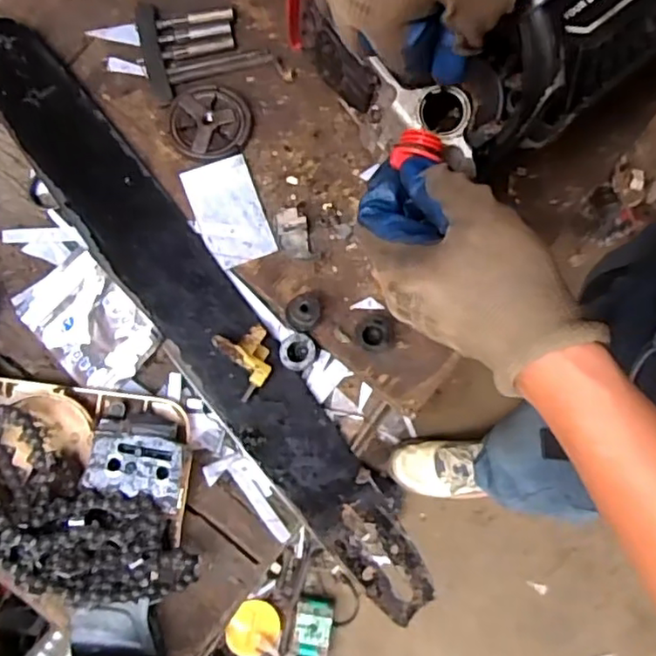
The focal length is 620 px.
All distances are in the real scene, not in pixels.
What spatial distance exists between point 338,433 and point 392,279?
17.1 centimetres

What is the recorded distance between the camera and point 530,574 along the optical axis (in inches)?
47.48

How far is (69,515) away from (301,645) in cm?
88.6

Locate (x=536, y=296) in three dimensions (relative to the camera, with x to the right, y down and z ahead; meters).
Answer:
(0.096, -0.015, 0.289)

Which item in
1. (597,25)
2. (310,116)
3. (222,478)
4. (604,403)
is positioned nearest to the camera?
(604,403)

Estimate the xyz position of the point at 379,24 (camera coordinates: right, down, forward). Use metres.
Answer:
(0.020, -0.122, 0.247)

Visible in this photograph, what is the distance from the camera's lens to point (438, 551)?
3.958ft

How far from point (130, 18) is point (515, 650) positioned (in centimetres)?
118.3

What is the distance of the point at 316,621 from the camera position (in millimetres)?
1152

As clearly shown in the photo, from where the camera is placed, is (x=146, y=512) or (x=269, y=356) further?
(x=269, y=356)

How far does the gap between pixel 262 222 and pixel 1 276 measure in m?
0.20

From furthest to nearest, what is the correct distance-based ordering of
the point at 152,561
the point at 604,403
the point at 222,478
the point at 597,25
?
the point at 222,478 > the point at 152,561 > the point at 597,25 > the point at 604,403

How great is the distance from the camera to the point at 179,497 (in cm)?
41.1

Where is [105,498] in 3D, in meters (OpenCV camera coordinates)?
(-0.142, 0.109, 0.400)

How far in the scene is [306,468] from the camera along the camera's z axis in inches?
17.22

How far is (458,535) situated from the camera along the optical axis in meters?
1.22

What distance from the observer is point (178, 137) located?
47.7cm

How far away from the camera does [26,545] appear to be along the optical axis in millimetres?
371

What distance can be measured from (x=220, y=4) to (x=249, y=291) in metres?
0.25

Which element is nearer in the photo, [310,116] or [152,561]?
[152,561]

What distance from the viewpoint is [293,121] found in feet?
1.61

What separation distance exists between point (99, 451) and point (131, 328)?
0.290 feet

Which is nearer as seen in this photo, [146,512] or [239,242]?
[146,512]
